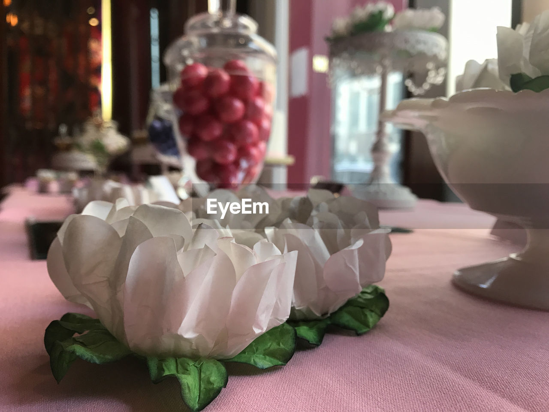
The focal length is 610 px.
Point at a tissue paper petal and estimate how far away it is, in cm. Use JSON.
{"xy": [93, 263], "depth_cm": 19.6}
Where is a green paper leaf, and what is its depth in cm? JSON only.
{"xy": [80, 343], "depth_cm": 19.0}
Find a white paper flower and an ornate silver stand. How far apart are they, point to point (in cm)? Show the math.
White paper flower: at (170, 281), depth ≈ 18.0 cm
Ornate silver stand: at (382, 63), depth ≈ 99.7 cm
Offset across the image ≈ 32.6 cm
Depth offset = 99.7 − 18.0 = 81.7 cm
Distance = √(offset across the image² + depth offset²) = √(32.6² + 81.7²) = 88.0 cm
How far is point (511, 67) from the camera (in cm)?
25.7
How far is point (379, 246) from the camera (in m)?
0.226
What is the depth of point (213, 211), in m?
0.256
